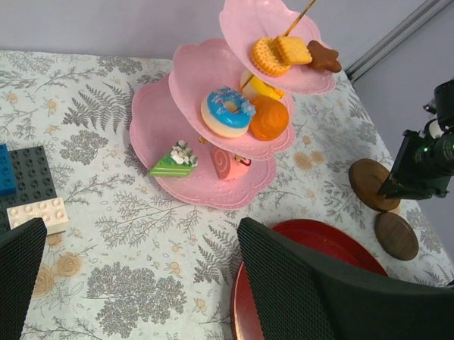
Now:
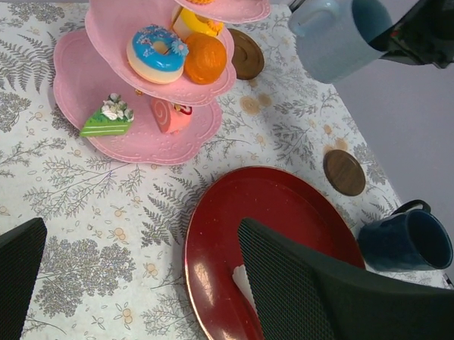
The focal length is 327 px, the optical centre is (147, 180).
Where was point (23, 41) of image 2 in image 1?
[107, 88]
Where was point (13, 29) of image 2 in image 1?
[99, 77]
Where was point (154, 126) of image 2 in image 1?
[213, 173]
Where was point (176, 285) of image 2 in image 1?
[222, 324]
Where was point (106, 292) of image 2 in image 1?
[158, 320]
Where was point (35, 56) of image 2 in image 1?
[115, 102]
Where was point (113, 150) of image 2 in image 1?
[176, 190]
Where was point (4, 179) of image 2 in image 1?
[81, 205]
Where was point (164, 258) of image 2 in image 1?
[213, 296]
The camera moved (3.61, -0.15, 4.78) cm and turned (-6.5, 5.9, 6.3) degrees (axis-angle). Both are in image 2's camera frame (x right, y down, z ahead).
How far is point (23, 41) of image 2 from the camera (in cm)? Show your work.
In image 1: (107, 88)
Lens distortion: small
Corrected for the turn = (107, 88) rotated by (6.5, -5.9, -6.3) degrees = (57, 51)
Parallax in x = 57 - 23 = 34 px
Pixels from centre = 57 - 147 = -90 px
Depth = (focal length × move right - pixels from centre × move ahead) / parallax = (327 × 3.61 - (-90) × 4.78) / 34 = (1180.47 - (-430.2)) / 34 = 1610.67 / 34 = 47.4 cm
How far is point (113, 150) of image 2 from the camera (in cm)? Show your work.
In image 1: (176, 190)
Lens distortion: small
Corrected for the turn = (176, 190) rotated by (6.5, -5.9, -6.3) degrees = (141, 152)
Parallax in x = 141 - 113 = 28 px
Pixels from centre = 141 - 147 = -6 px
Depth = (focal length × move right - pixels from centre × move ahead) / parallax = (327 × 3.61 - (-6) × 4.78) / 28 = (1180.47 - (-28.68)) / 28 = 1209.15 / 28 = 43.2 cm
